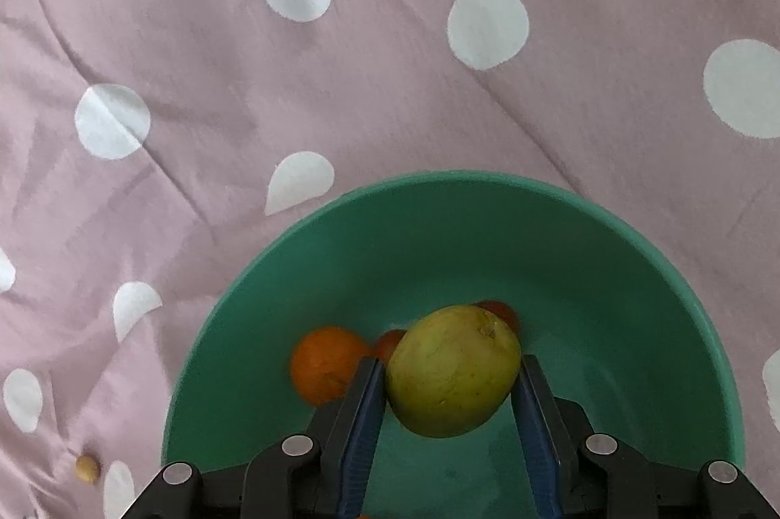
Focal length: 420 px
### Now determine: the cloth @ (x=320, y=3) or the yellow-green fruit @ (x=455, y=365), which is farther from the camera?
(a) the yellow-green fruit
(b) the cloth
b

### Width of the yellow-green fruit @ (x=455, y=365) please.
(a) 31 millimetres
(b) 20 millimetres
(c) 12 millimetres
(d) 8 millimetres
a

